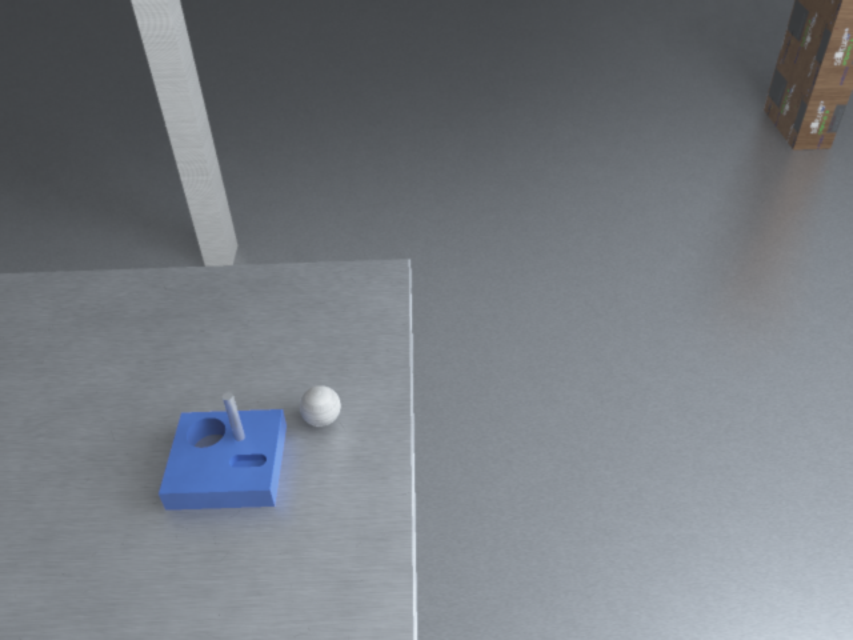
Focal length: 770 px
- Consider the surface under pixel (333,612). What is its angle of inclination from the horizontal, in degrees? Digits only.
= 0
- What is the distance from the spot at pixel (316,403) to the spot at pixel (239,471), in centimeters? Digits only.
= 9.5
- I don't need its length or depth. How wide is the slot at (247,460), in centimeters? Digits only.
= 1.4
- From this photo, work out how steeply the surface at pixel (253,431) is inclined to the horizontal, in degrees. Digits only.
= 0
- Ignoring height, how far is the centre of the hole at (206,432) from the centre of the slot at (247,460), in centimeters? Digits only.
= 5.7
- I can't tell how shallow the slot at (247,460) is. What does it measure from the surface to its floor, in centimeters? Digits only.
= 0.9
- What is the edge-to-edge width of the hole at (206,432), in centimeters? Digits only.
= 3.6
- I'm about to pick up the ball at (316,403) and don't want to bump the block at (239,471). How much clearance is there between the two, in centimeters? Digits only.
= 1.6
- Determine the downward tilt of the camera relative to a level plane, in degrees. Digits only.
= 42
